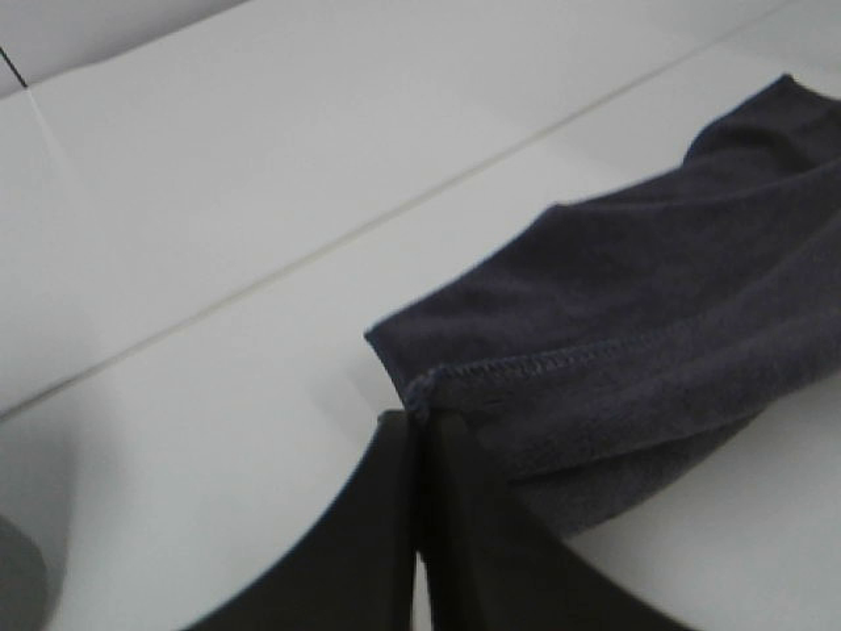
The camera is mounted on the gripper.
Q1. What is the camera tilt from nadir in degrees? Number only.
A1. 47

